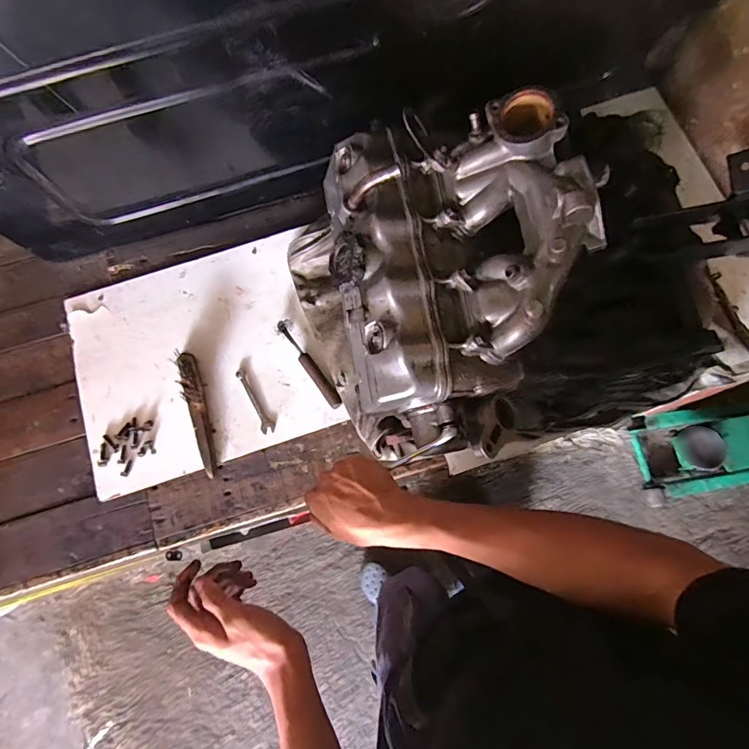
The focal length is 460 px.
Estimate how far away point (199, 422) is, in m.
0.717
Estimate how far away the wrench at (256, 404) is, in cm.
75.5
